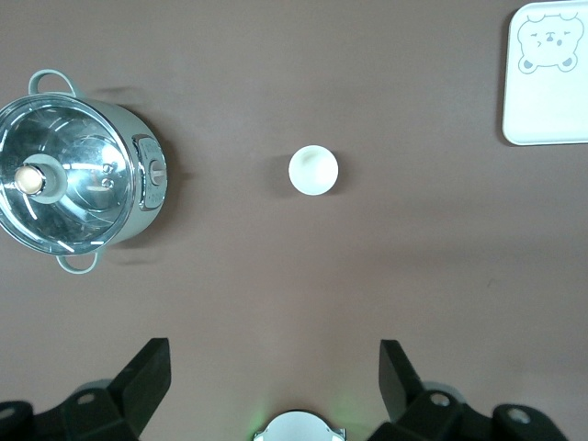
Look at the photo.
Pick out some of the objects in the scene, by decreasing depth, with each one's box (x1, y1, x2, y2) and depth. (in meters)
- electric cooking pot: [0, 70, 167, 274]; 0.600 m
- white tray: [503, 0, 588, 145]; 0.591 m
- white cup: [288, 145, 338, 196]; 0.570 m

